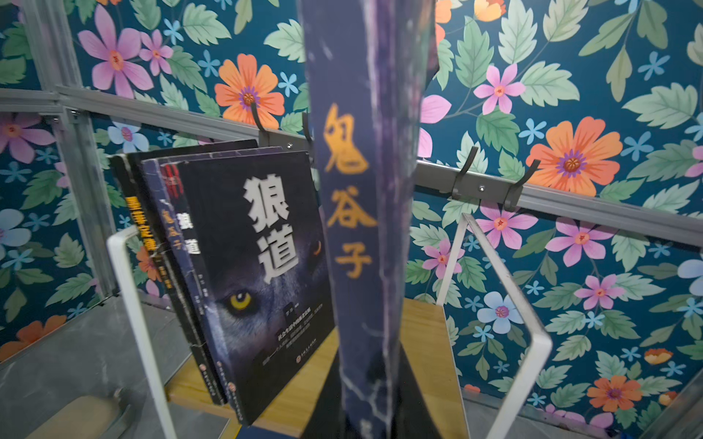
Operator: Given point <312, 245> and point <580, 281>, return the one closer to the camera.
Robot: Point <312, 245>
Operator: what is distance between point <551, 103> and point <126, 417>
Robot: 731 millimeters
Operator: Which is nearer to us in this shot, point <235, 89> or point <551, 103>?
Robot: Point <551, 103>
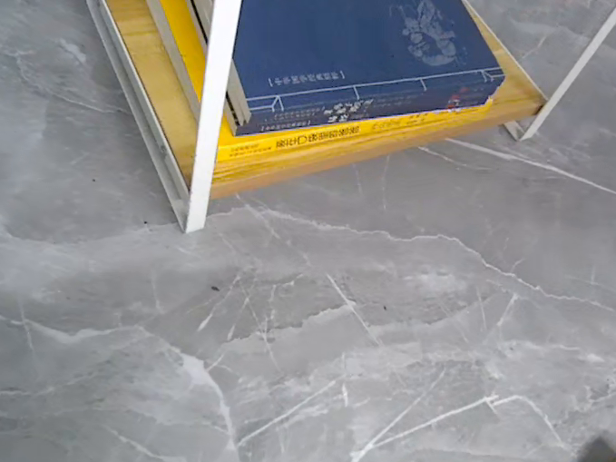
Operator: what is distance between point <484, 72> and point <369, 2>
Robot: 87 millimeters
